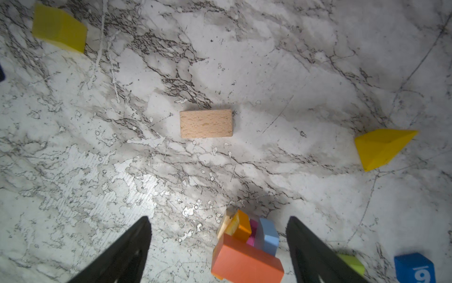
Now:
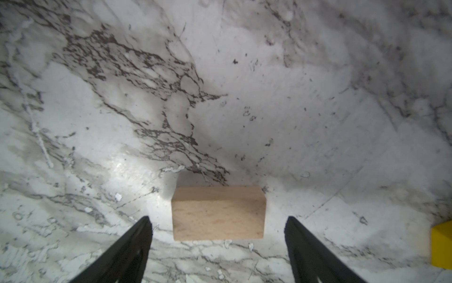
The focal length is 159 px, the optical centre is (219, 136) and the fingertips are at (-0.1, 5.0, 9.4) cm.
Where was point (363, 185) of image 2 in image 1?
[296, 108]
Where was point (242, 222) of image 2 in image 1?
[219, 124]
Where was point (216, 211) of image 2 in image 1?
[204, 117]
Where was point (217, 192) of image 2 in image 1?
[205, 110]
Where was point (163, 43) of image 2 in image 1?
[177, 35]
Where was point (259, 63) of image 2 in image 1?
[224, 40]
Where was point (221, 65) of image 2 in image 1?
[204, 43]
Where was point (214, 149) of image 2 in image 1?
[203, 88]
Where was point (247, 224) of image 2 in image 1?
[222, 126]
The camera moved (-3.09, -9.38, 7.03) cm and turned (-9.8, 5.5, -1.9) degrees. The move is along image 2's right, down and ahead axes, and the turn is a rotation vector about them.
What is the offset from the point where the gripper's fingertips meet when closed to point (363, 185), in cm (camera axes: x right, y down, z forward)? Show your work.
In image 1: (296, 108)
Lens distortion: small
Without the rotation = (296, 108) rotated by (9.8, -5.5, 1.9) degrees = (282, 83)
Disparity in y = 83 - 185 = -102 px
Pixels from centre = 83 - 136 = -53 px
Depth = (focal length * move down - pixels from centre * move ahead) / disparity = (159 * (-9.38) - (-53) * 7.03) / (-102) = (-1491.42 - (-372.59)) / (-102) = -1118.83 / (-102) = 11.0 cm
Right of the camera: about 10.0 cm
Down from the camera: about 3.2 cm
Offset = (right, down, depth) - fingertips = (10.0, 3.2, 11.0) - (-0.1, 5.0, 9.4) = (10.1, -1.8, 1.6) cm
Between the fingers? no
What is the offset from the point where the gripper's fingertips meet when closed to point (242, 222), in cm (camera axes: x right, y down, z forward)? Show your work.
In image 1: (219, 124)
Lens distortion: small
Without the rotation = (219, 124) rotated by (9.8, -5.5, 1.9) degrees = (204, 96)
Disparity in y = 96 - 222 = -126 px
Pixels from centre = 96 - 136 = -40 px
Depth = (focal length * move down - pixels from centre * move ahead) / disparity = (159 * (-9.38) - (-40) * 7.03) / (-126) = (-1491.42 - (-281.2)) / (-126) = -1210.22 / (-126) = 9.6 cm
Right of the camera: about 1.4 cm
Down from the camera: about 4.9 cm
Offset = (right, down, depth) - fingertips = (1.4, 4.9, 9.6) - (-0.1, 5.0, 9.4) = (1.5, -0.1, 0.2) cm
Between the fingers? yes
